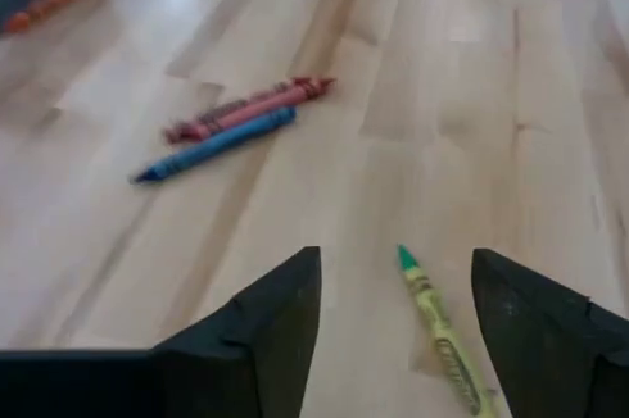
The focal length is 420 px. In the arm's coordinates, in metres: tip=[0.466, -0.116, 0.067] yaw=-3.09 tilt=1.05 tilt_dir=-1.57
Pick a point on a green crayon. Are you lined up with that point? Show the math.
Green crayon: at (440, 331)
Spot straight below the gripper: (370, 355)
Error right in the picture ≈ 0.027 m
Error up in the picture ≈ 0.009 m
Picture right, in the arm's axes = (cos(yaw), sin(yaw)) = (cos(-3.09), sin(-3.09)) = (-0.999, -0.052)
Picture up, in the arm's axes = (-sin(yaw), cos(yaw)) = (0.052, -0.999)
Move = error right · picture right + error up · picture up = 0.027 · (-0.999, -0.052) + 0.009 · (0.052, -0.999) = (-0.027, -0.010) m
Target = tip + move = (0.466, -0.116) + (-0.027, -0.010) = (0.439, -0.126) m
Length of the move = √((-0.027)² + (-0.010)²) = 0.029 m
Lined up (within 0.02 m)? 0.029 ≥ 0.02, so no
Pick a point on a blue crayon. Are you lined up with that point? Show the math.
Blue crayon: at (213, 145)
Spot straight below the gripper: (370, 355)
Error right in the picture ≈ -0.082 m
Error up in the picture ≈ 0.102 m
Picture right, in the arm's axes = (cos(yaw), sin(yaw)) = (cos(-3.09), sin(-3.09)) = (-0.999, -0.052)
Picture up, in the arm's axes = (-sin(yaw), cos(yaw)) = (0.052, -0.999)
Move = error right · picture right + error up · picture up = -0.082 · (-0.999, -0.052) + 0.102 · (0.052, -0.999) = (0.087, -0.098) m
Target = tip + move = (0.466, -0.116) + (0.087, -0.098) = (0.553, -0.214) m
Length of the move = √(0.087² + (-0.098)²) = 0.131 m
Lined up (within 0.02 m)? 0.131 ≥ 0.02, so no
